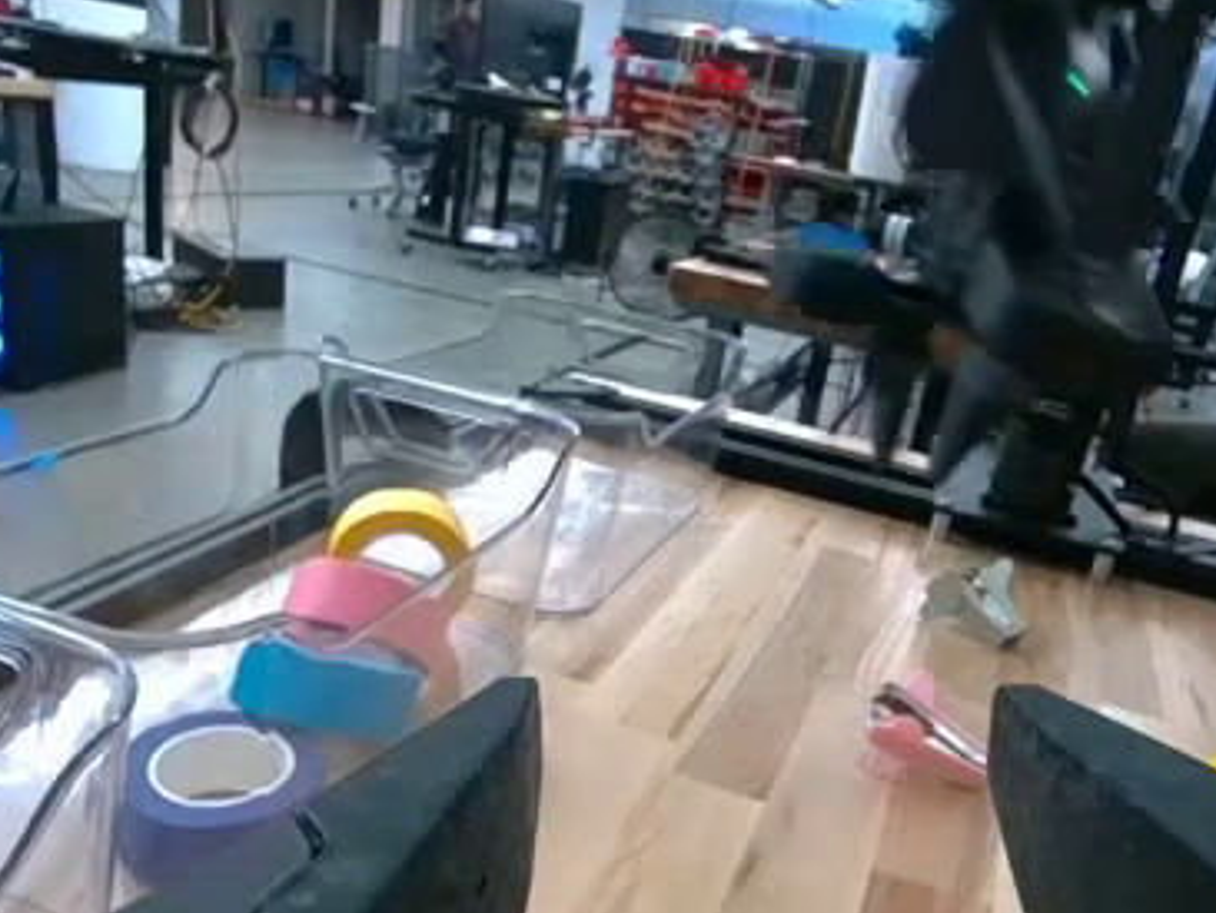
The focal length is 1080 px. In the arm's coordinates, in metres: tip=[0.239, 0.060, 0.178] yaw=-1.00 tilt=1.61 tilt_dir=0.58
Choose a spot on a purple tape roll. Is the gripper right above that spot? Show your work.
Purple tape roll: pixel (227, 771)
Going straight down, the gripper lands: below the image
Offset right in the image ≈ -0.130 m
Offset up in the image ≈ 0.199 m
Image right, in the arm's axes = (cos(yaw), sin(yaw)) = (cos(-1.00), sin(-1.00)) = (0.540, -0.841)
Image up, in the arm's axes = (-sin(yaw), cos(yaw)) = (0.841, 0.540)
Move = offset right × image right + offset up × image up = -0.130 × (0.540, -0.841) + 0.199 × (0.841, 0.540) = (0.097, 0.217) m
Goal = tip + move = (0.239, 0.060) + (0.097, 0.217) = (0.336, 0.277) m
Length of the move = √(0.097² + 0.217²) = 0.238 m
Lined up (within 0.02 m)? 0.238 ≥ 0.02, so no
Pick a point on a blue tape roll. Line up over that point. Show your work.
Blue tape roll: pixel (310, 688)
Going straight down, the gripper lands: below the image
Offset right in the image ≈ -0.117 m
Offset up in the image ≈ 0.233 m
Image right, in the arm's axes = (cos(yaw), sin(yaw)) = (cos(-1.00), sin(-1.00)) = (0.540, -0.841)
Image up, in the arm's axes = (-sin(yaw), cos(yaw)) = (0.841, 0.540)
Move = offset right × image right + offset up × image up = -0.117 × (0.540, -0.841) + 0.233 × (0.841, 0.540) = (0.133, 0.224) m
Goal = tip + move = (0.239, 0.060) + (0.133, 0.224) = (0.372, 0.284) m
Length of the move = √(0.133² + 0.224²) = 0.261 m
Lined up to begin with (within 0.02 m)? 0.261 ≥ 0.02, so no
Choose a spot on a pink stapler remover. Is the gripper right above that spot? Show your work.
Pink stapler remover: pixel (915, 738)
Going straight down, the gripper lands: below the image
Offset right in the image ≈ 0.116 m
Offset up in the image ≈ 0.319 m
Image right, in the arm's axes = (cos(yaw), sin(yaw)) = (cos(-1.00), sin(-1.00)) = (0.540, -0.841)
Image up, in the arm's axes = (-sin(yaw), cos(yaw)) = (0.841, 0.540)
Move = offset right × image right + offset up × image up = 0.116 × (0.540, -0.841) + 0.319 × (0.841, 0.540) = (0.331, 0.075) m
Goal = tip + move = (0.239, 0.060) + (0.331, 0.075) = (0.570, 0.135) m
Length of the move = √(0.331² + 0.075²) = 0.339 m
Lined up (within 0.02 m)? 0.339 ≥ 0.02, so no
